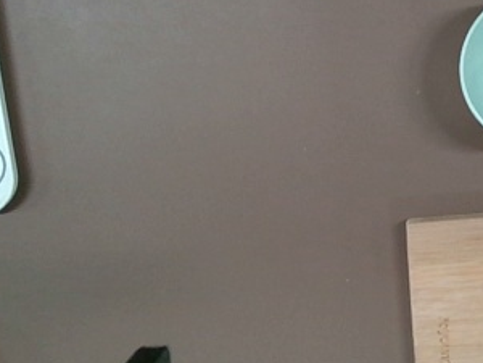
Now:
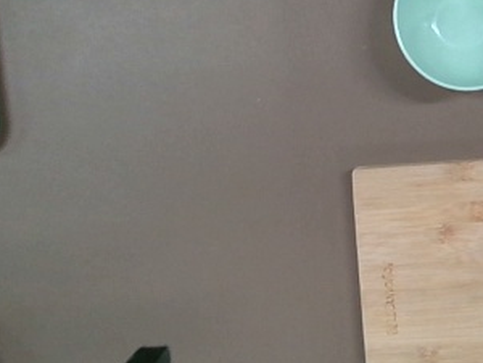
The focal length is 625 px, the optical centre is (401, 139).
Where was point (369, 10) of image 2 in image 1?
[424, 53]
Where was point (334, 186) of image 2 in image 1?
[385, 238]
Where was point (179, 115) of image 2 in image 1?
[218, 165]
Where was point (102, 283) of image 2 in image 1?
[137, 342]
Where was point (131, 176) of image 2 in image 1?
[166, 231]
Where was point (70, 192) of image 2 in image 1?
[99, 248]
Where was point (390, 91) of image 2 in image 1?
[446, 138]
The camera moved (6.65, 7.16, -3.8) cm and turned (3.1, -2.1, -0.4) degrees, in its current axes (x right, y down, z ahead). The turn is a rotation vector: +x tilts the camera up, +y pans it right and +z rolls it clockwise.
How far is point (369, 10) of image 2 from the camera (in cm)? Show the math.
Same point in image 1: (424, 53)
Lens distortion: small
Corrected for the turn = (424, 53) rotated by (-3.1, 2.1, 0.4) degrees = (447, 87)
Shift in x = 447 - 369 = 78 px
Pixels from centre = 447 - 401 = 46 px
Depth = (focal length · move right - pixels from centre · move ahead) / shift = (625 · 6.65 - 46 · (-3.8)) / 78 = (4156.25 - (-174.8)) / 78 = 4331.05 / 78 = 55.5 cm
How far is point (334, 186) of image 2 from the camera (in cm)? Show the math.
Same point in image 1: (385, 238)
Lens distortion: small
Corrected for the turn = (385, 238) rotated by (-3.1, 2.1, 0.4) degrees = (407, 273)
Shift in y = 273 - 186 = 87 px
Pixels from centre = 273 - 139 = 134 px
Depth = (focal length · move down - pixels from centre · move ahead) / shift = (625 · 7.16 - 134 · (-3.8)) / 87 = (4475 - (-509.2)) / 87 = 4984.2 / 87 = 57.3 cm
